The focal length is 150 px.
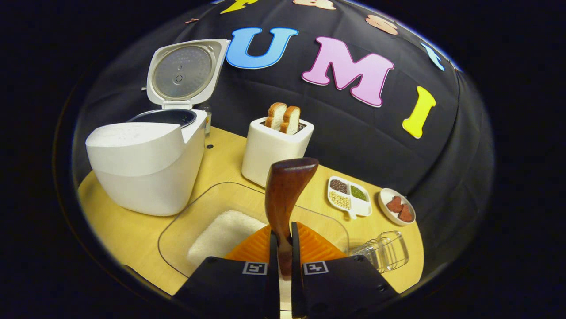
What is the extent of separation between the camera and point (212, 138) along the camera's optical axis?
52.1 cm

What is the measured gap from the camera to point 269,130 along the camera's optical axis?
28.6 cm

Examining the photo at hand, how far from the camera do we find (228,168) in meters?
0.387

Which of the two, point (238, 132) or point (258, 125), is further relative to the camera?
point (238, 132)

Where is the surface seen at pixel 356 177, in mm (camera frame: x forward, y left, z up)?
(651, -373, -81)

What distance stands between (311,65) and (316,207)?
59.5 cm

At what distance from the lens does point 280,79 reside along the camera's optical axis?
0.503 m

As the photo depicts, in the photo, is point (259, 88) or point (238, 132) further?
point (238, 132)

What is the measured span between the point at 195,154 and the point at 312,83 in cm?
52.0

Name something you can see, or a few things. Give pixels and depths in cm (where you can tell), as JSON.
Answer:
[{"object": "clear shallow rectangular container", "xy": [185, 217]}, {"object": "small white round plate", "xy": [395, 206], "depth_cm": 37.2}, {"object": "white divided dish", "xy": [349, 197], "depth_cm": 37.7}, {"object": "light wooden table", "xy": [128, 235]}]

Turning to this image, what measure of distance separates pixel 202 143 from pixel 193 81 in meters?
0.214

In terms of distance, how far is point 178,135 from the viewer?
0.142m

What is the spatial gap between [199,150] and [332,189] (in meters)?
0.383

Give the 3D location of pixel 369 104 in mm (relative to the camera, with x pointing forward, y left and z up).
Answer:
(470, -363, 278)

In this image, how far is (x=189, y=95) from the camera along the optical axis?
0.991 feet

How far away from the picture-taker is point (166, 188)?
0.153m

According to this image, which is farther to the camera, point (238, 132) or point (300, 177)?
point (238, 132)

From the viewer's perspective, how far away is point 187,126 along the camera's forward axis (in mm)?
220
